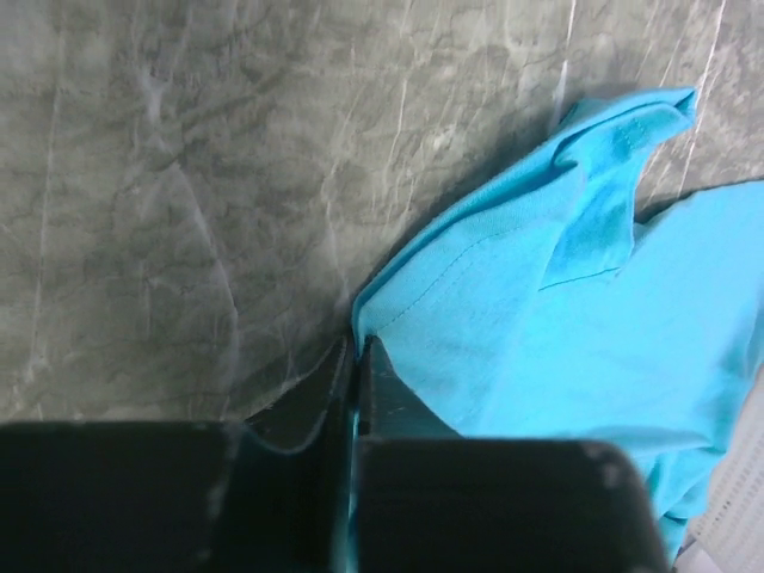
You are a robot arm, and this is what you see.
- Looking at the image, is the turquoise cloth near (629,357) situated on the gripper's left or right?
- right
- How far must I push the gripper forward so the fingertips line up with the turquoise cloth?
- 69 mm
